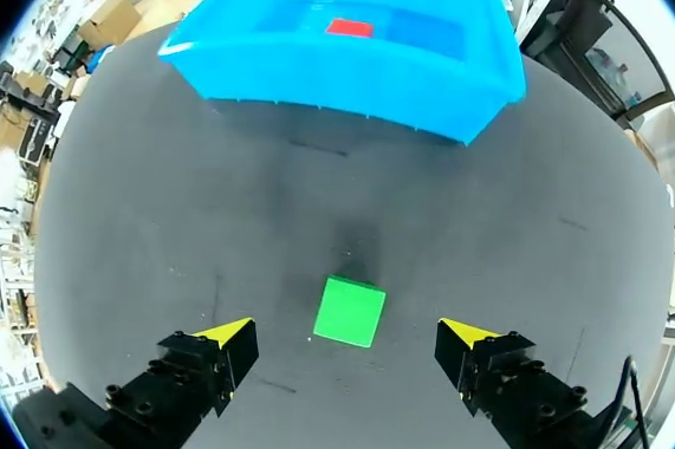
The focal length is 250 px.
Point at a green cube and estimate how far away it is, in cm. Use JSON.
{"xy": [350, 312], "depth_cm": 11.4}
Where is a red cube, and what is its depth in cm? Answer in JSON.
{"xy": [350, 28], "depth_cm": 13.0}
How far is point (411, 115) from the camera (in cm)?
14.2
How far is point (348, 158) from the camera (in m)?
0.151
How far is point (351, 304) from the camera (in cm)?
11.4
